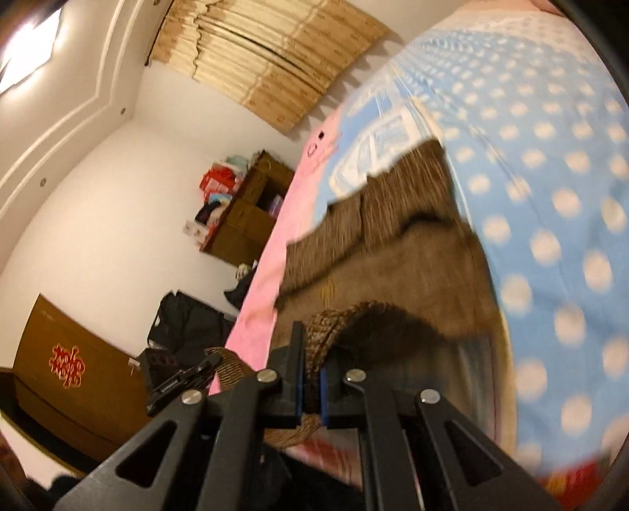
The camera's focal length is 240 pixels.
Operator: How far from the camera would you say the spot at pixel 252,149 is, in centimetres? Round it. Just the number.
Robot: 241
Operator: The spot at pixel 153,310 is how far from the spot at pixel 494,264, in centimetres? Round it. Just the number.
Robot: 212
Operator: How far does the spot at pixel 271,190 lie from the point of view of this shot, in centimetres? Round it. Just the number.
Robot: 237
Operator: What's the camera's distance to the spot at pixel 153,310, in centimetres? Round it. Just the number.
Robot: 169
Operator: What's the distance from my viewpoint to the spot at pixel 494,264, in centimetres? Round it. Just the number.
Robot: 17
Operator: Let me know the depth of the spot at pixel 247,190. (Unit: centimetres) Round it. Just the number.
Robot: 206
